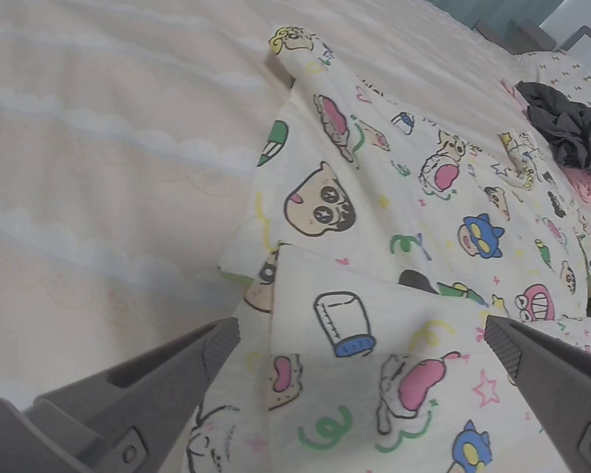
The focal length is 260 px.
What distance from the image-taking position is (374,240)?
0.149m

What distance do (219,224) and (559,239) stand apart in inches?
15.11

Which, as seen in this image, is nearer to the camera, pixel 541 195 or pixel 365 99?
pixel 365 99

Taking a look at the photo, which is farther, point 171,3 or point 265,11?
point 265,11

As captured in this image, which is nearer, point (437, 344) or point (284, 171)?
point (437, 344)

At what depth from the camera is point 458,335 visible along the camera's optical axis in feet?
0.425

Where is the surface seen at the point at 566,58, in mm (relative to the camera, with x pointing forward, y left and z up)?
(650, -1314, 857)

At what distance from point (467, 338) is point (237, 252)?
13.9 centimetres

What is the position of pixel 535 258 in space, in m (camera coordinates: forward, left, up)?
(0.183, -0.220, -0.030)

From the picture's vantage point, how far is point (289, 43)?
17.4cm

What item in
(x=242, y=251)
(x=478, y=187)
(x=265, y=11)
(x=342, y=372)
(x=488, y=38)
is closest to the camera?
(x=342, y=372)

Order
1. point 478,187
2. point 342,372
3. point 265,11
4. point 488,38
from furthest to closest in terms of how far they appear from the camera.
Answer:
1. point 488,38
2. point 265,11
3. point 478,187
4. point 342,372

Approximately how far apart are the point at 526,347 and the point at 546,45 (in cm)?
185.8

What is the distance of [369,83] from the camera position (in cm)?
22.8

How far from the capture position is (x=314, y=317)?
0.409 ft

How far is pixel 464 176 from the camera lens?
20.1 centimetres

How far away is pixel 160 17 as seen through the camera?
19.6cm

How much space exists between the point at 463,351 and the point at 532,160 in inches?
13.09

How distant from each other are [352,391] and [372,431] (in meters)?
0.022

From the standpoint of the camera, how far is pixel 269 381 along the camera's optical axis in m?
0.114

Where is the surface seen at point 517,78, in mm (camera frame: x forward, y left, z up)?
(608, -780, 556)

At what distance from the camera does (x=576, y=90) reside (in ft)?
1.971

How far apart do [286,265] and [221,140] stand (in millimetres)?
91
